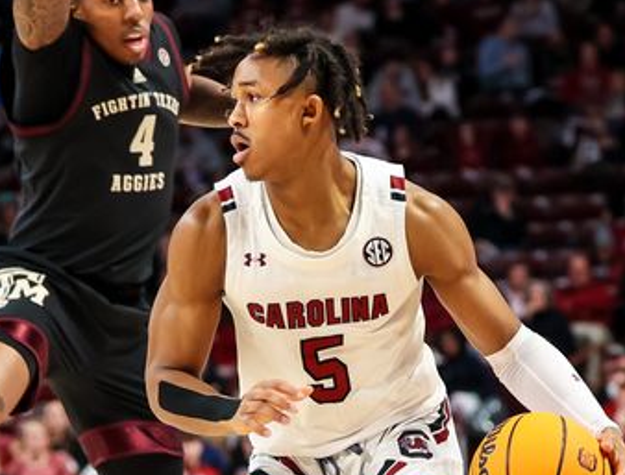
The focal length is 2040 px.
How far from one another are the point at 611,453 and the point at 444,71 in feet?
50.5

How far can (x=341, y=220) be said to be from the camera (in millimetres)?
4693

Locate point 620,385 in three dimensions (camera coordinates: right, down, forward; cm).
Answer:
(221, 106, 1457)

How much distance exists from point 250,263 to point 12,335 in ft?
3.41

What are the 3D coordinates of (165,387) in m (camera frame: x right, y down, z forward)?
(-0.33, 0.34, 4.58)

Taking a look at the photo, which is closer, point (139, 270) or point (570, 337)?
point (139, 270)

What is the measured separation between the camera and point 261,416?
4.23 metres

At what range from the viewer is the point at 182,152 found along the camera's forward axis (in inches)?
750

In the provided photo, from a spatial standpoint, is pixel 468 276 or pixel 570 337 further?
pixel 570 337

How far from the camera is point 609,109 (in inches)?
769

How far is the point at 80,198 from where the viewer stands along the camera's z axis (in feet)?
18.8

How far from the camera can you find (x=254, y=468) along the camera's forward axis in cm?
479

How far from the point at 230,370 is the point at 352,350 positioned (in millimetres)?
11299

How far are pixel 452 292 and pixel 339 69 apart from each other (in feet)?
1.91

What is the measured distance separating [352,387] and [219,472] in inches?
405

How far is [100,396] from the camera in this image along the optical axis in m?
5.60

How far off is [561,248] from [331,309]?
44.7 feet

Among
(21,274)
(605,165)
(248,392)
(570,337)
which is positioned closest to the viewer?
(248,392)

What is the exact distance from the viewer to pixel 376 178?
15.6 feet

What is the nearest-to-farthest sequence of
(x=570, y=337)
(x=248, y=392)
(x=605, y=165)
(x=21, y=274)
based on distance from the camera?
(x=248, y=392)
(x=21, y=274)
(x=570, y=337)
(x=605, y=165)

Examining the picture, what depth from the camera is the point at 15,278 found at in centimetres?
563

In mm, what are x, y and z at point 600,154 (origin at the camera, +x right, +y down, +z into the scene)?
(2661, -770, 18905)

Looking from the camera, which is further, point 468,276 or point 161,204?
point 161,204
